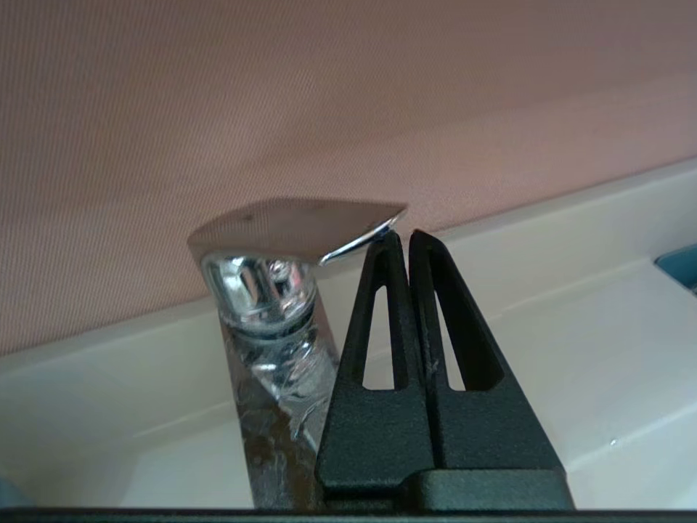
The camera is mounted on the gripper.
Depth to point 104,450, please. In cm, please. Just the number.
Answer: 30.5
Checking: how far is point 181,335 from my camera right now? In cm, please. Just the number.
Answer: 28.1
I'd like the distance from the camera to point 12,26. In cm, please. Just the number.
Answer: 17.8
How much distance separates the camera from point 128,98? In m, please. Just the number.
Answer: 0.208
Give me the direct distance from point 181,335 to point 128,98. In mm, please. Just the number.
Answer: 136
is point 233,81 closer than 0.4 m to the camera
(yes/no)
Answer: Yes.
